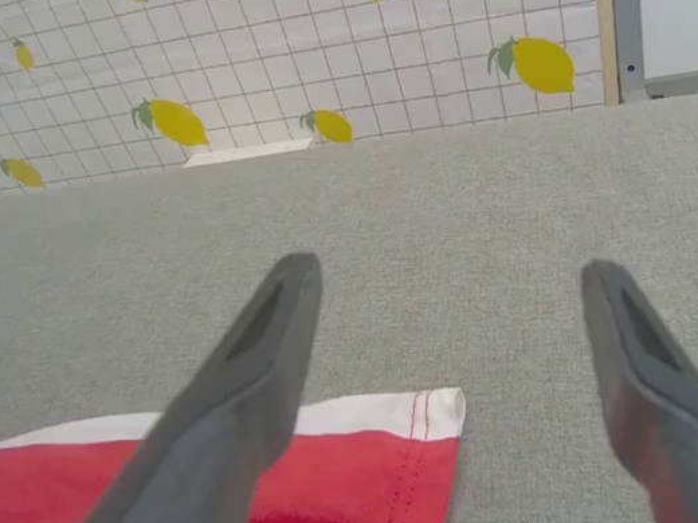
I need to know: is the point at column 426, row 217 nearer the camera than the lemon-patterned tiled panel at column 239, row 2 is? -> yes
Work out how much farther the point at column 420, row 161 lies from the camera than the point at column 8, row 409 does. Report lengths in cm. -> 9.0cm
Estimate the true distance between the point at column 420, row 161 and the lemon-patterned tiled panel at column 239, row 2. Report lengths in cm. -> 62.8cm
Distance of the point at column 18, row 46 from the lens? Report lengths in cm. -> 107.0cm
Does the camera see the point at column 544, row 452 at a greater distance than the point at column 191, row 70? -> no
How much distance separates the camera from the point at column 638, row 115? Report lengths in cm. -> 40.3cm
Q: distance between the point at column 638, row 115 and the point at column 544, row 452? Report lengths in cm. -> 26.7cm
